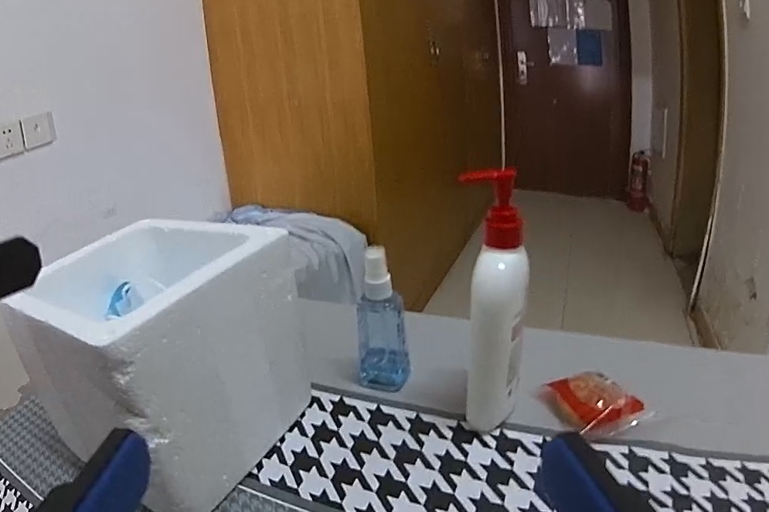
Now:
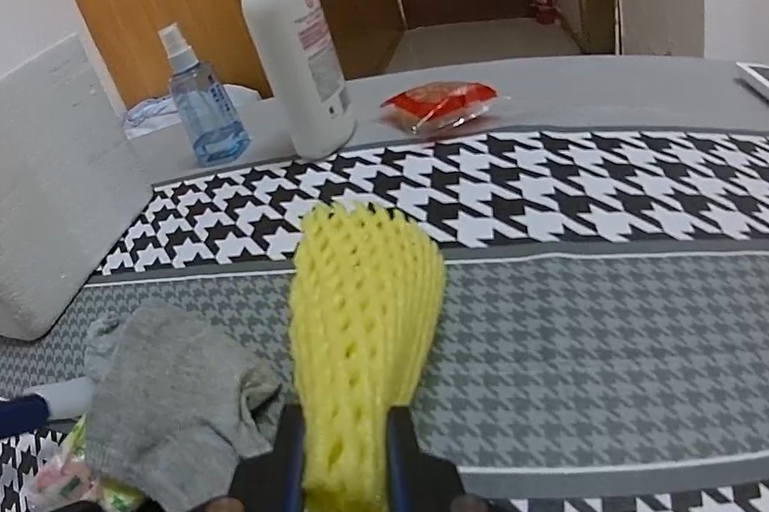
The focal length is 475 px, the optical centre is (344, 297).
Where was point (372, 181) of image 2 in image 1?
[533, 477]
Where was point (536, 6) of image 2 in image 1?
[630, 191]
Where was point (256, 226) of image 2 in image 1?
[429, 495]
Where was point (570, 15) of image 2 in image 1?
[661, 207]
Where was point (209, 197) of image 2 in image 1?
[375, 434]
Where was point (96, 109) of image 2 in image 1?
[288, 315]
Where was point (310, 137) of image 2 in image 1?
[485, 413]
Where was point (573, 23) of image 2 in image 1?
[662, 217]
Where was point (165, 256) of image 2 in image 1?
[333, 491]
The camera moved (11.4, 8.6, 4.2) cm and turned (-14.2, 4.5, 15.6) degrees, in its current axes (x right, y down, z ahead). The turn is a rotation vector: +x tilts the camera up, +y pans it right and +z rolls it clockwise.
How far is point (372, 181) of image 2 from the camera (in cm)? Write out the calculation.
Same point in image 1: (533, 477)
Lens distortion: too large to triangulate
Estimated depth ≈ 29.3 cm
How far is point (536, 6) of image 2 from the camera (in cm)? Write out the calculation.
Same point in image 1: (630, 191)
Lens distortion: too large to triangulate
Estimated depth ≈ 279.4 cm
